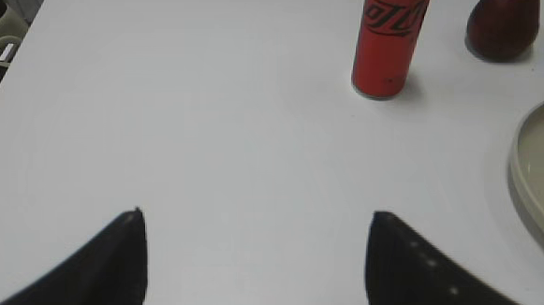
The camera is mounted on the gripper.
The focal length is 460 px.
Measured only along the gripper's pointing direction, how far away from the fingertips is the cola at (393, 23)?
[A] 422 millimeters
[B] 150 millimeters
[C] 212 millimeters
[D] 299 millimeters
D
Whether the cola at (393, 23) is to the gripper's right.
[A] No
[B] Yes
B
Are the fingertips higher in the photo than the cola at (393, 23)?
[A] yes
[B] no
B
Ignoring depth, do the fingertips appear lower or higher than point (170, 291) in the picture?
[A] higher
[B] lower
A
